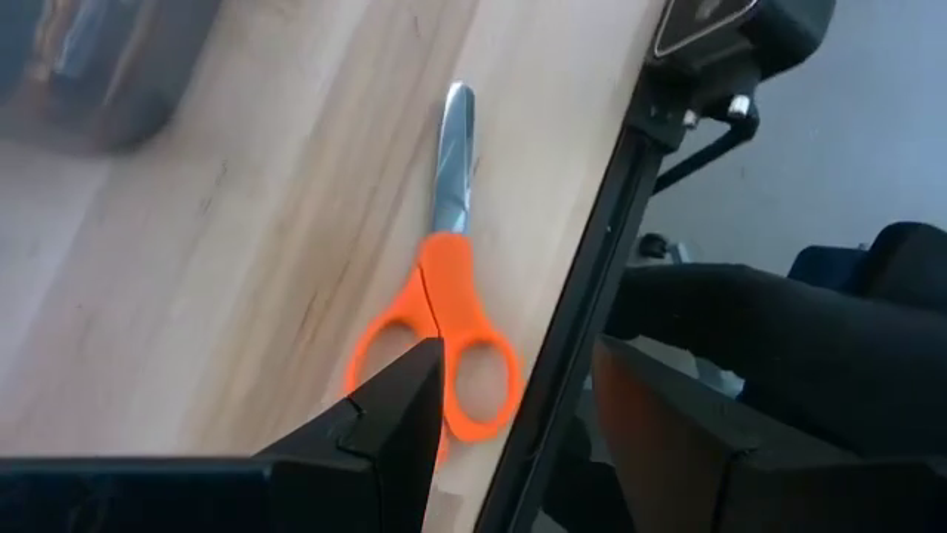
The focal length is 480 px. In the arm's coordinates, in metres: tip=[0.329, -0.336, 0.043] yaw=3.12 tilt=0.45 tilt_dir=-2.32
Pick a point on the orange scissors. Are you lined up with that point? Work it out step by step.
Orange scissors: pixel (441, 320)
Spot straight below the gripper: (460, 326)
Gap right in the picture ≈ -0.006 m
Gap up in the picture ≈ 0.002 m
Picture right, in the arm's axes = (cos(yaw), sin(yaw)) = (cos(3.12), sin(3.12)) = (-1.000, 0.022)
Picture up, in the arm's axes = (-sin(yaw), cos(yaw)) = (-0.022, -1.000)
Move = gap right × picture right + gap up × picture up = -0.006 × (-1.000, 0.022) + 0.002 × (-0.022, -1.000) = (0.006, -0.002) m
Goal = tip + move = (0.329, -0.336) + (0.006, -0.002) = (0.335, -0.338) m
Distance to move = √(0.006² + (-0.002)²) = 0.006 m
Lined up (within 0.02 m)? 0.006 < 0.02, so yes
